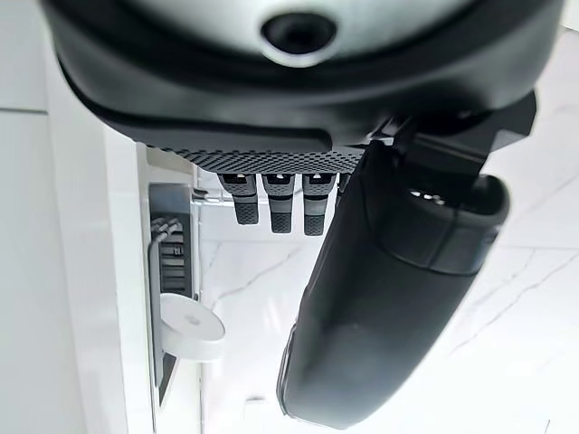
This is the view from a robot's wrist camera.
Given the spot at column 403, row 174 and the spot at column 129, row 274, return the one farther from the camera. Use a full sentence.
Between the spot at column 403, row 174 and the spot at column 129, row 274, the object deeper in the scene is the spot at column 129, row 274.
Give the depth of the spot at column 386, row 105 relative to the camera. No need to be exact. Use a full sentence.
The spot at column 386, row 105 lies at roughly 2 in from the camera.
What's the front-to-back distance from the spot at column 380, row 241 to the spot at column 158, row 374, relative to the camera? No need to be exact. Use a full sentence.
From the camera, the spot at column 158, row 374 is more distant than the spot at column 380, row 241 by 11 in.
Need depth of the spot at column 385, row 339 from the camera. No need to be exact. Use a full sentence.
The spot at column 385, row 339 lies at roughly 3 in from the camera.
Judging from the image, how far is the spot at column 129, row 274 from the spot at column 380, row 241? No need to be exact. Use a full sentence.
In the real scene, the spot at column 129, row 274 and the spot at column 380, row 241 are separated by 11 in, point to point.
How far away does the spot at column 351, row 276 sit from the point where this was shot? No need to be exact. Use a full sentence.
The depth of the spot at column 351, row 276 is 3 in.
